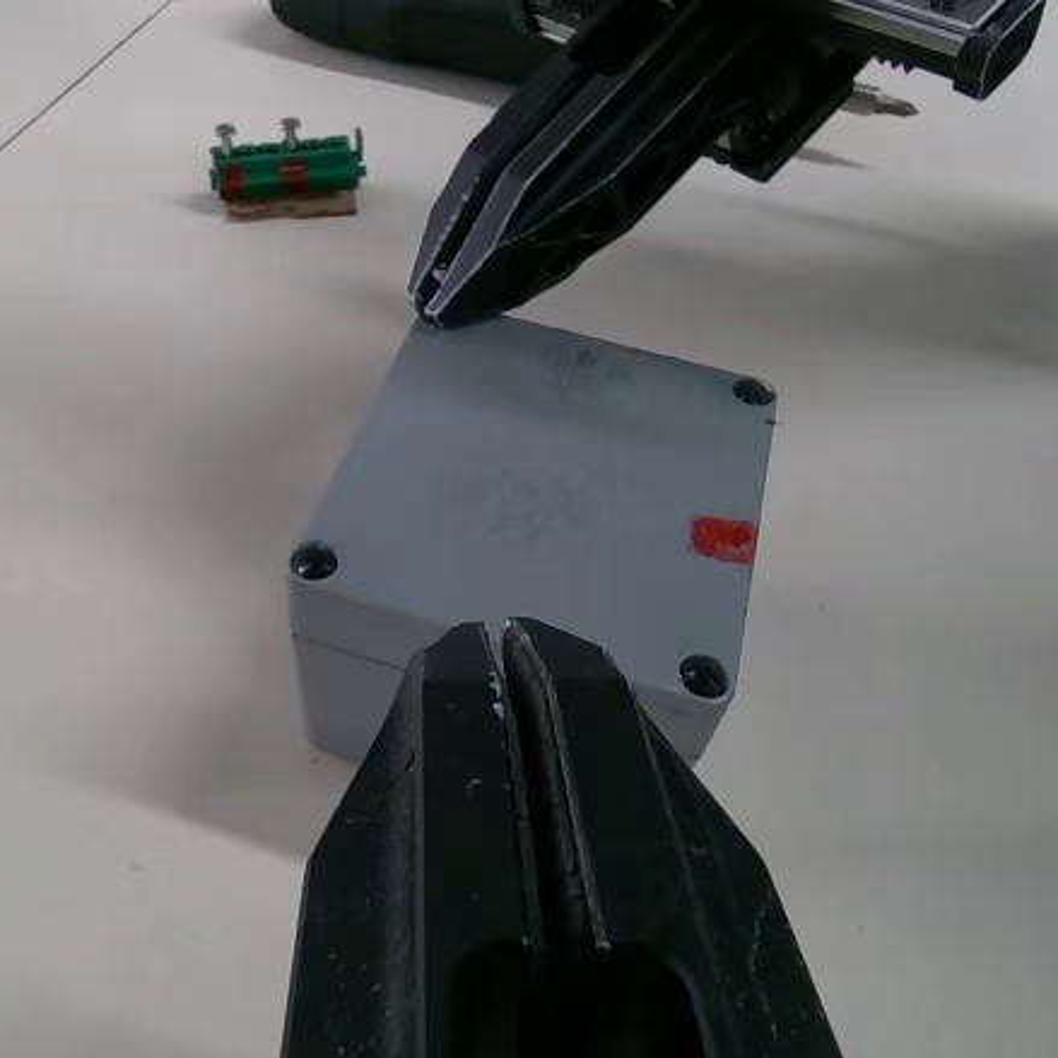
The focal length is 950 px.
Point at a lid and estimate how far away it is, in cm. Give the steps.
Pixel: (562, 507)
Opposite edges: (335, 475), (755, 535)
Size in the image = sqrt((755 - 335)^2 + (535 - 475)^2) = 424 px
Actual size ≈ 7.2 cm
Depth = focal length * actual size / size in the image = 950 * 7.2 / 424 = 16.1 cm
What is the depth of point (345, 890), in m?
0.06
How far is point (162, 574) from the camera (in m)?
0.22
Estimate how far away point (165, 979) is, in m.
0.17
